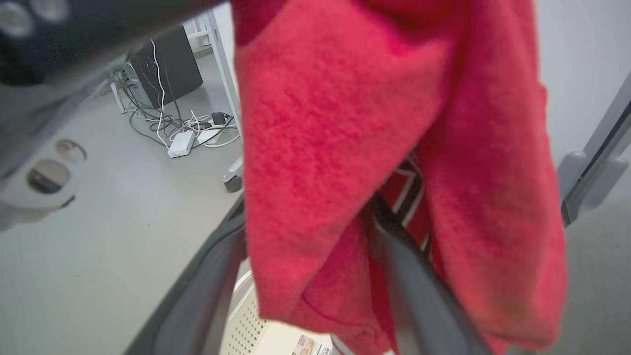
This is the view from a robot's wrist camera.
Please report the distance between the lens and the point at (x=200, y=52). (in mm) 2722 mm.
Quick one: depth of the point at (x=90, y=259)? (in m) 0.723 m.
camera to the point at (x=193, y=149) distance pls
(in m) 1.187 m.
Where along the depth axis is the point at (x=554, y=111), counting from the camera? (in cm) 49.6 cm.
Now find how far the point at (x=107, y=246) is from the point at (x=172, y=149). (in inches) 20.9 in.
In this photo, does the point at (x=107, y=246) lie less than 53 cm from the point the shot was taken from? No.
